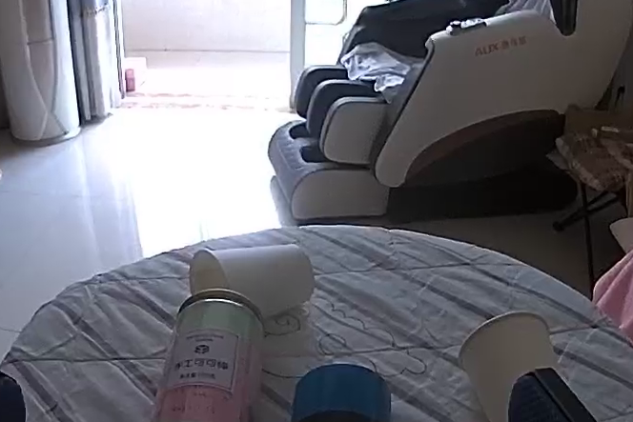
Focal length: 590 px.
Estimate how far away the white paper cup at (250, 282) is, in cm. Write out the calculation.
Physical size ≈ 10.3 cm
Opposite edges: (191, 286), (314, 279)
Size in the image = sqrt((314 - 191)^2 + (286 - 279)^2) = 123 px
Depth = focal length * physical size / size in the image = 590 * 10.3 / 123 = 49.4 cm
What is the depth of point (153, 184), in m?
2.306
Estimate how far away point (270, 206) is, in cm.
216.9
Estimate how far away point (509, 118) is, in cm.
184.0
